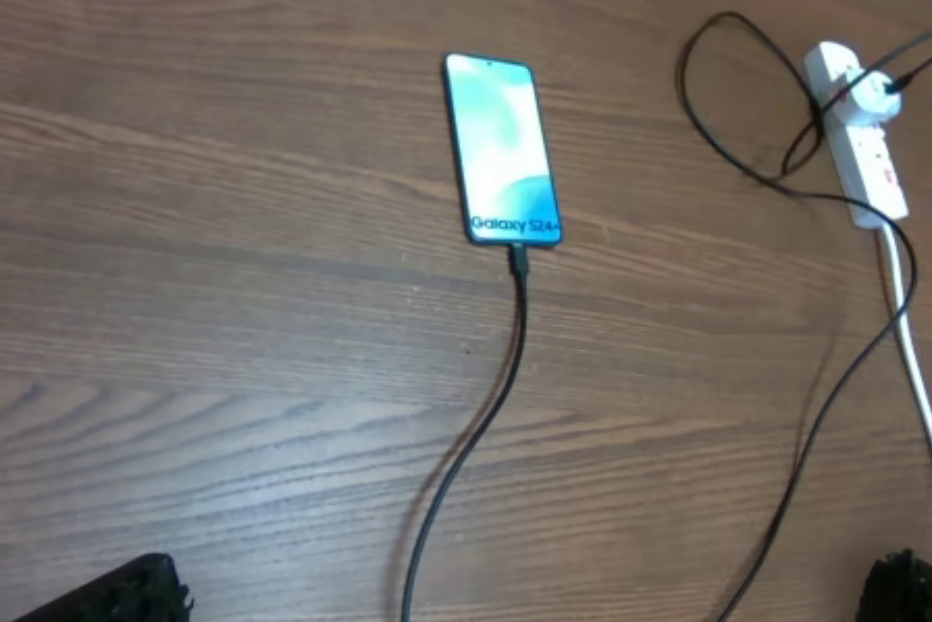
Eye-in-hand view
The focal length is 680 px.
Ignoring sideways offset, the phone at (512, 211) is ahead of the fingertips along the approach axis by 0.42m.
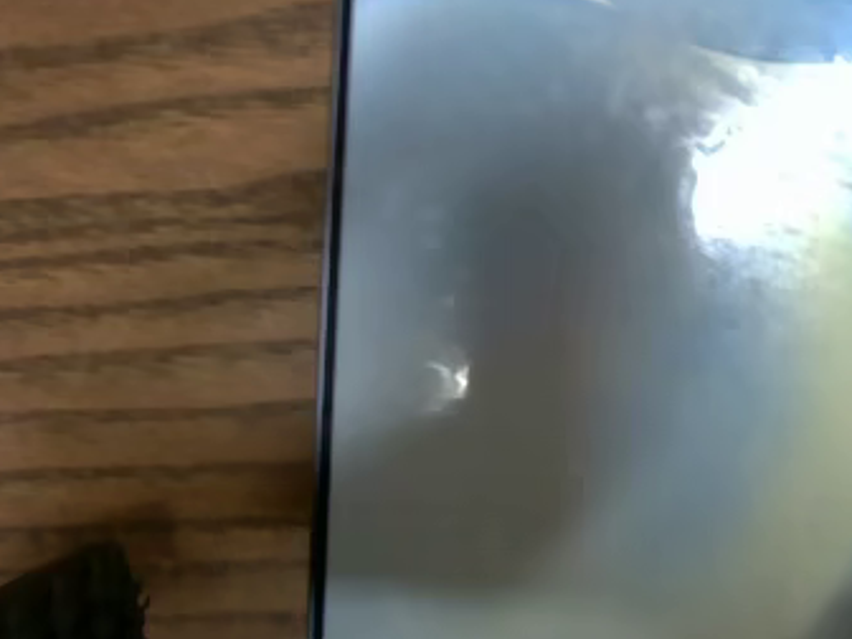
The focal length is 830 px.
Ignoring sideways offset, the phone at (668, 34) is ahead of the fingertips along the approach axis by 0.03m.
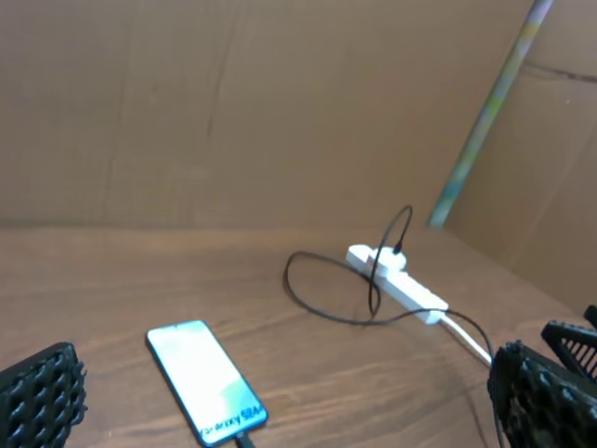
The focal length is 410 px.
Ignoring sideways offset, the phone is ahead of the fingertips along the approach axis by 0.22m.
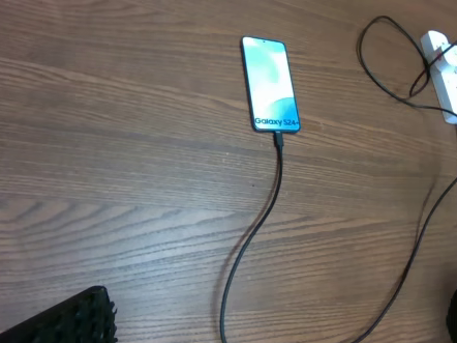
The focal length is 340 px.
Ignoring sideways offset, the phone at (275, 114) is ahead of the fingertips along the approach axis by 0.42m.
